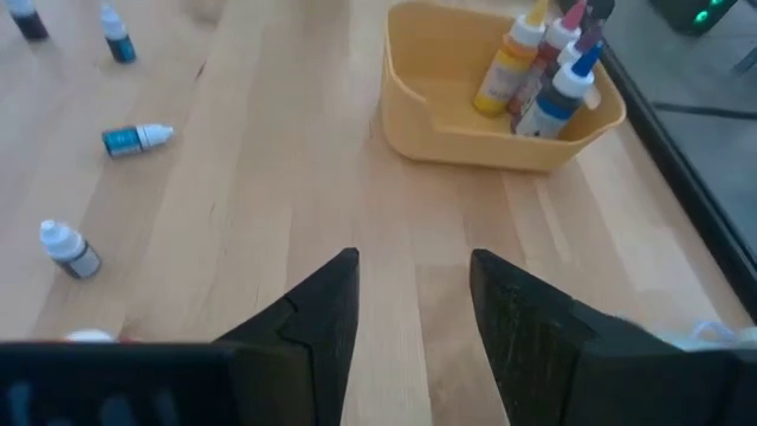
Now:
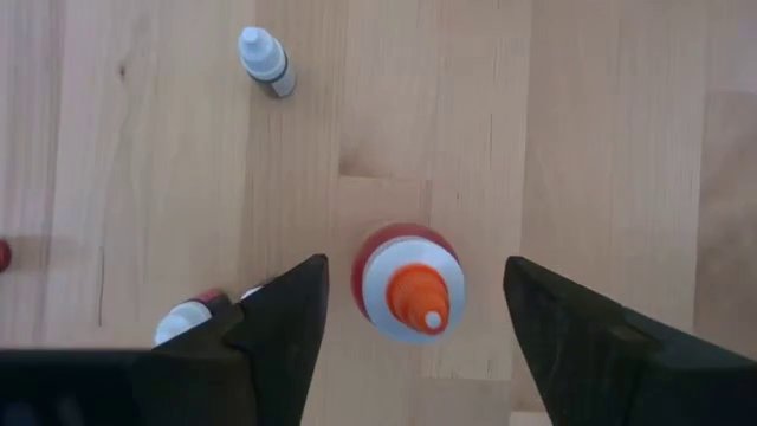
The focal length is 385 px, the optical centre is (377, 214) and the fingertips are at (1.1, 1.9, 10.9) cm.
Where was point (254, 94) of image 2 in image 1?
[60, 276]
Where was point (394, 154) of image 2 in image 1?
[171, 322]
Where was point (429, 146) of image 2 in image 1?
[202, 315]
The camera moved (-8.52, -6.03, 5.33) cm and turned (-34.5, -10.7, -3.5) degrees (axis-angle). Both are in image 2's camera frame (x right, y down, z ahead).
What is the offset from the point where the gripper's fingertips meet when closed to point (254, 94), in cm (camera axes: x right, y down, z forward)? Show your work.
Same point in image 1: (60, 276)
Lens distortion: small
Without the rotation = (60, 276) rotated by (34.5, 10.7, 3.5) degrees = (146, 21)
Disparity in x = 146 − 254 = -108 px
Pixels from centre = 146 − 377 = -231 px
Depth = (focal length × move right − pixels from centre × move ahead) ÷ disparity = (385 × (-8.52) − (-231) × 5.33) ÷ (-108) = (-3280.2 − (-1231.23)) ÷ (-108) = -2048.97 ÷ (-108) = 19.0 cm
Right of the camera = (x − centre x) × depth ÷ focal length = (254 − 377) × 19.0 ÷ 385 = -6.1 cm
Down from the camera = (y − centre y) × depth ÷ focal length = (94 − 214) × 19.0 ÷ 385 = -5.9 cm
From the fingertips = (right, down, depth) − fingertips = (-6.1, -5.9, 19.0) − (1.1, 1.9, 10.9) = (-7.2, -7.8, 8.1) cm
Would closing now pinch that exact spot? no
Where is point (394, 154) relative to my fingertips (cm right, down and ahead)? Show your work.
Same point in image 1: (171, 322)
Lens distortion: small
Without the rotation = (171, 322) rotated by (34.5, 10.7, 3.5) degrees = (255, 73)
Disparity in x = 255 − 394 = -139 px
Pixels from centre = 255 − 377 = -122 px
Depth = (focal length × move right − pixels from centre × move ahead) ÷ disparity = (385 × (-8.52) − (-122) × 5.33) ÷ (-139) = (-3280.2 − (-650.26)) ÷ (-139) = -2629.94 ÷ (-139) = 18.9 cm
Right of the camera = (x − centre x) × depth ÷ focal length = (394 − 377) × 18.9 ÷ 385 = 0.8 cm
Down from the camera = (y − centre y) × depth ÷ focal length = (154 − 214) × 18.9 ÷ 385 = -2.9 cm
From the fingertips = (right, down, depth) − fingertips = (0.8, -2.9, 18.9) − (1.1, 1.9, 10.9) = (-0.3, -4.8, 8.0) cm
Would closing now pinch that exact spot? no
